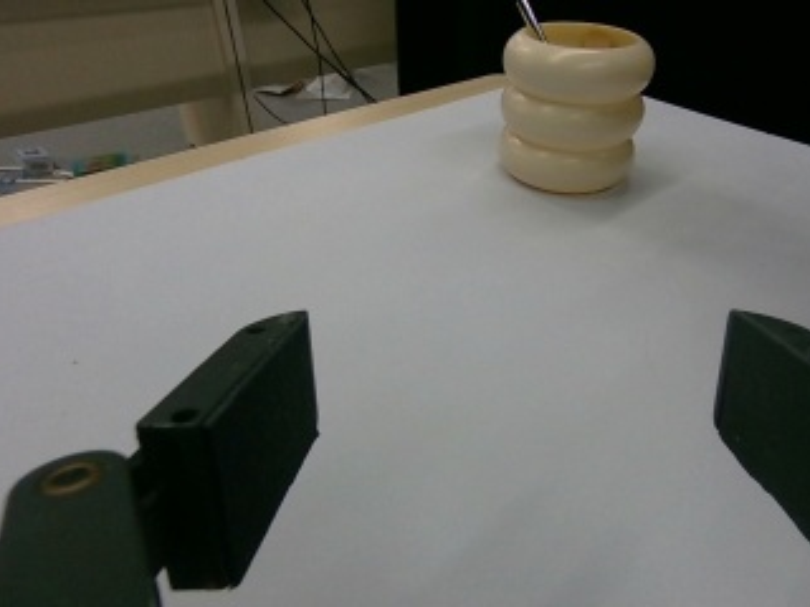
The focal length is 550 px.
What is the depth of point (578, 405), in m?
0.246
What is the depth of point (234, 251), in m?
0.330
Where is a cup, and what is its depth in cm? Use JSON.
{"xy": [578, 107], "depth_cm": 35.9}
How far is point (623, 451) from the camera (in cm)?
22.7
